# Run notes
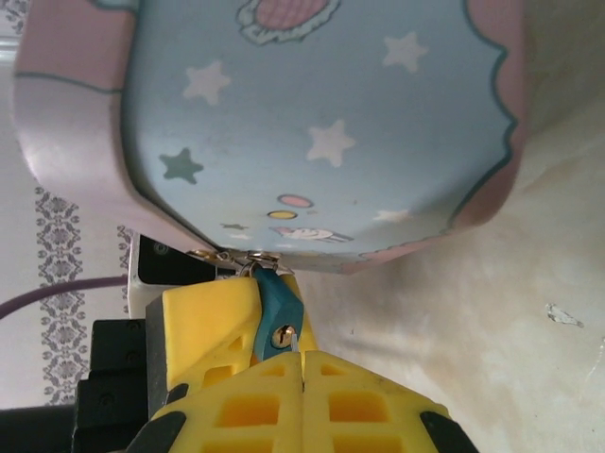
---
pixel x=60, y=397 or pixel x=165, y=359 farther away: Pixel x=60, y=397
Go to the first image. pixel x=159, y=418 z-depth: 6.3 cm
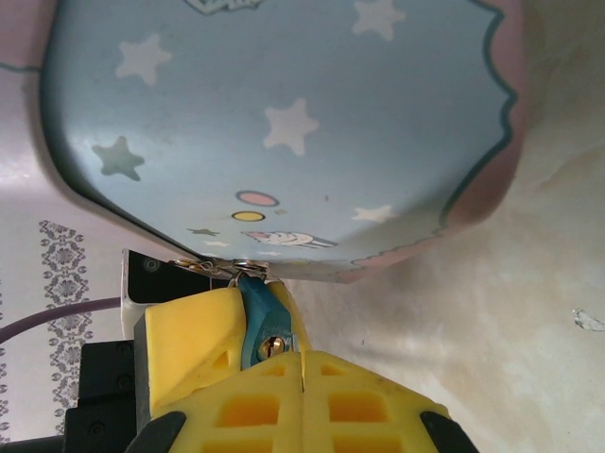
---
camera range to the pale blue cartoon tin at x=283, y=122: 5.2 cm
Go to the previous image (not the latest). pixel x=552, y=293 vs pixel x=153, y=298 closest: Pixel x=552, y=293
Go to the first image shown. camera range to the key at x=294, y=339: 11.8 cm
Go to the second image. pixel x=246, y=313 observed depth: 10.8 cm
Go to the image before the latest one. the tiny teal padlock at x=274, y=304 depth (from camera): 11.4 cm
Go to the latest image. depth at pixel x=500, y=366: 15.0 cm
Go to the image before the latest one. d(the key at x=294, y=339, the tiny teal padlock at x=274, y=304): 1.4 cm
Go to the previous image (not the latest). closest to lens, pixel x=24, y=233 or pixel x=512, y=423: Pixel x=512, y=423
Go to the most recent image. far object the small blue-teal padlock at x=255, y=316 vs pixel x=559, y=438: Pixel x=559, y=438
